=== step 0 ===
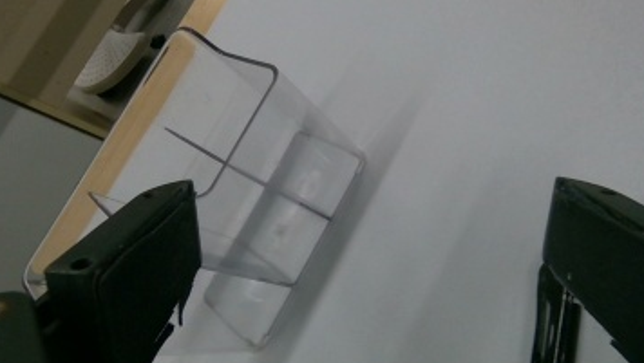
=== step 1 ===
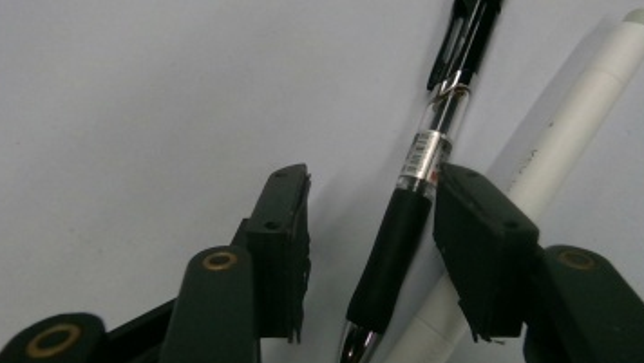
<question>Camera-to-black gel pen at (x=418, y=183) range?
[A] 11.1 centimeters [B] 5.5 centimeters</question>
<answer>A</answer>
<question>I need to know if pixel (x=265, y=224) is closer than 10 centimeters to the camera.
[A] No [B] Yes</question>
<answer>B</answer>
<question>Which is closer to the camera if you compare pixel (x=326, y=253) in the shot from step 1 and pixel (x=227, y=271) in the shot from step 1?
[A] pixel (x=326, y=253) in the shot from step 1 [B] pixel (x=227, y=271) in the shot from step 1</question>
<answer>B</answer>
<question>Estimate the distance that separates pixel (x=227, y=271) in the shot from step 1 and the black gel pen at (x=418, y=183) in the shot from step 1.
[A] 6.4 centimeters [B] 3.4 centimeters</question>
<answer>A</answer>
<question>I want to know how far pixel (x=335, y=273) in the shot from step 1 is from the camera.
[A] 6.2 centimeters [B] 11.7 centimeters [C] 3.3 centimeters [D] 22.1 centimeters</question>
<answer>B</answer>
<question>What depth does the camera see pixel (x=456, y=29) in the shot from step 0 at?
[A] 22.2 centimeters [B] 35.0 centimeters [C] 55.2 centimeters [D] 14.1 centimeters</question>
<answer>A</answer>
